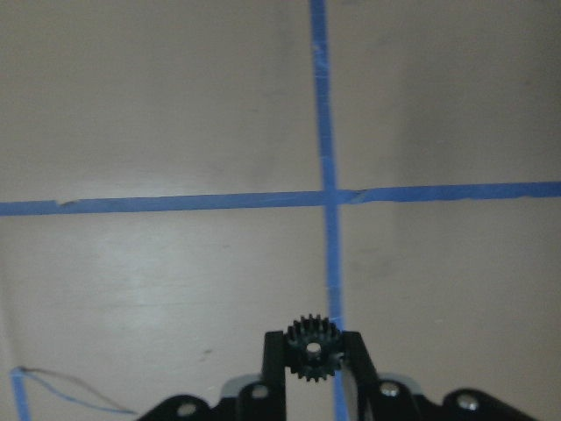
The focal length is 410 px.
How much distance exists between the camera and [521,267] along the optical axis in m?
0.258

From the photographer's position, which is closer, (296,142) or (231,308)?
(296,142)

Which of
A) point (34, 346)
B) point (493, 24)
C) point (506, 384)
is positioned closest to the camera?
point (493, 24)

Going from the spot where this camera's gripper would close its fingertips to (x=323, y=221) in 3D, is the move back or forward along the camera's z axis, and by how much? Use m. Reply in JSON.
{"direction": "forward", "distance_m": 0.103}

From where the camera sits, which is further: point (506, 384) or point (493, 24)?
point (506, 384)

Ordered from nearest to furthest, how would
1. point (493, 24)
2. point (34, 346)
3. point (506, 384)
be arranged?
point (493, 24)
point (506, 384)
point (34, 346)

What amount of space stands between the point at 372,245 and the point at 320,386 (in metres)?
0.106

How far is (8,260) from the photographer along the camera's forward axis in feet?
0.940

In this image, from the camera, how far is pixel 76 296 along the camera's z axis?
0.939ft

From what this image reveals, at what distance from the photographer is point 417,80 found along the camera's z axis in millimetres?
245

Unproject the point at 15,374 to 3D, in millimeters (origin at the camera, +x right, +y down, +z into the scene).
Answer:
(-198, 122, 300)

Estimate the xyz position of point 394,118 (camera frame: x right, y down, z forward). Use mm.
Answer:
(68, -56, 250)

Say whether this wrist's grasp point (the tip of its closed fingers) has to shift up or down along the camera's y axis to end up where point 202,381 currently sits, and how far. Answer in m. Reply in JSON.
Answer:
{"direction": "down", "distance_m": 0.064}

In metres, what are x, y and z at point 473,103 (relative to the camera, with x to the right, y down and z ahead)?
(0.115, -0.064, 0.245)

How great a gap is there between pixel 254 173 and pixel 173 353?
5.53 inches

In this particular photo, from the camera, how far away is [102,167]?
270mm

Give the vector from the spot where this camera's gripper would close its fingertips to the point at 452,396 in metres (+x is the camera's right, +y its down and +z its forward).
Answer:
(0.033, -0.009, -0.054)

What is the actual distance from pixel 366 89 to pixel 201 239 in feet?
0.470

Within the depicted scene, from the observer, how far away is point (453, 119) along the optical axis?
0.247 metres

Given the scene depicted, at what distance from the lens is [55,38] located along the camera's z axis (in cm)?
25.9

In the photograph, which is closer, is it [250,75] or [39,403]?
[250,75]

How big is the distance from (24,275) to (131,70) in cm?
16.3

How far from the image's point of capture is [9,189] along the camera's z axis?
0.278 meters

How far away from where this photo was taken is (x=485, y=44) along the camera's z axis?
0.239 m

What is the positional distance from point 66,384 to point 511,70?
366 millimetres

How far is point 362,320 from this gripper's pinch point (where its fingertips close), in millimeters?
120

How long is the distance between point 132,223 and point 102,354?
0.330 ft
